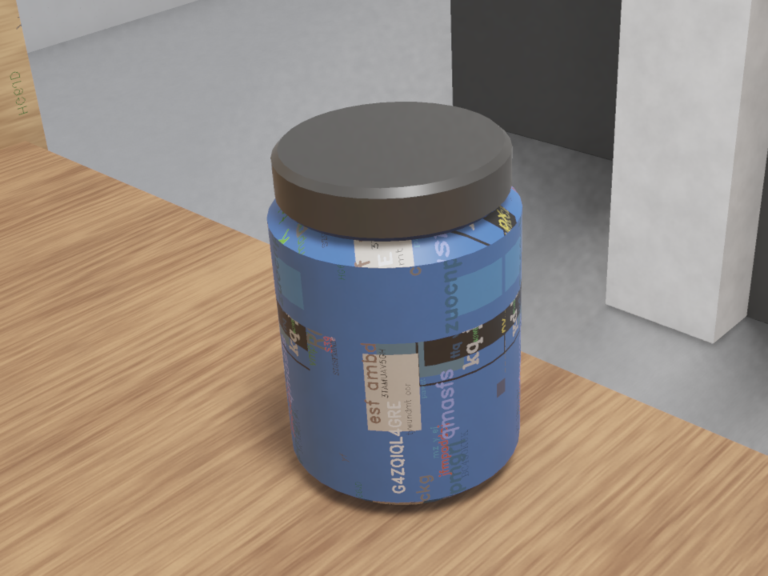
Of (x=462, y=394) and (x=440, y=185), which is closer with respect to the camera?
(x=440, y=185)

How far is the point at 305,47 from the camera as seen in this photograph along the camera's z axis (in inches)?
125.30

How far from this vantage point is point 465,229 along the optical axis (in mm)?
289

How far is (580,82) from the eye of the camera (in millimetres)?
2338

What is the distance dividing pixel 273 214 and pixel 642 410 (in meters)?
0.141

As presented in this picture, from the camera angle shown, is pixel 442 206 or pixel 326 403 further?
pixel 326 403

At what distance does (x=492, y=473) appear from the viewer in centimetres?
32.8

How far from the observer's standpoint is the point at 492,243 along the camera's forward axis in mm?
291

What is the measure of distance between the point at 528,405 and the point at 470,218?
103 mm

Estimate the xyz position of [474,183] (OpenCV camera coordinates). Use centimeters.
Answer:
(2.3, -2.7, 28.3)

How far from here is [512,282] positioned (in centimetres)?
30.7

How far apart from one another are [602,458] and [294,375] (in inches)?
3.93

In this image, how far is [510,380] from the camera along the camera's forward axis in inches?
12.66

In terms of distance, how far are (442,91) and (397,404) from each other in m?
2.555

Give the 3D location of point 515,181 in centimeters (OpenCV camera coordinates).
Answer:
(27.3, -22.1, 230.0)

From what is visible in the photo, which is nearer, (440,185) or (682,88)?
(440,185)

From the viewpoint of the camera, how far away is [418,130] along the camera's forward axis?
0.310 metres
